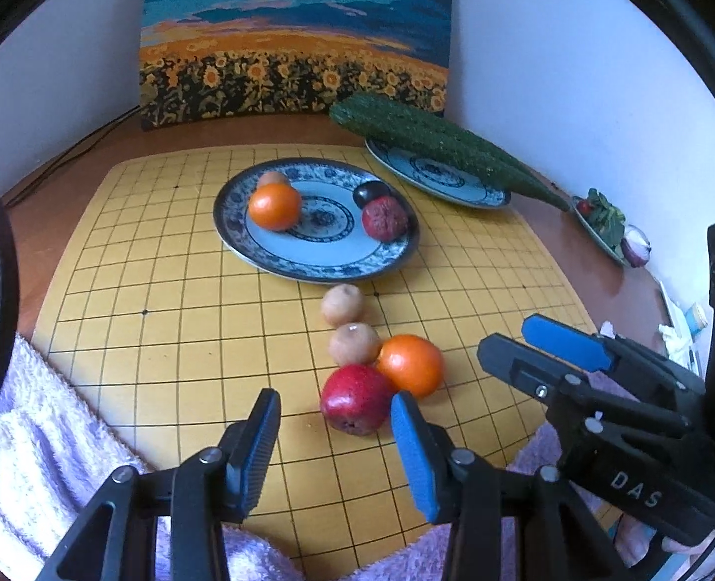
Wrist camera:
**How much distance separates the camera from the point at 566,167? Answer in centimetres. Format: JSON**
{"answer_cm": 46.2}

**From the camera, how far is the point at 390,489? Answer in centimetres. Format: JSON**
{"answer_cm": 11.8}

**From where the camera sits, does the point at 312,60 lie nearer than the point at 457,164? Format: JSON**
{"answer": false}

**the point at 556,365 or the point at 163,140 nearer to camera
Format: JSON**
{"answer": "point at 556,365"}

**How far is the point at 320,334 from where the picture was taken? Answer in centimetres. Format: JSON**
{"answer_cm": 16.3}

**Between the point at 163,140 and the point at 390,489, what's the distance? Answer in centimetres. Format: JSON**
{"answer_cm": 40.9}

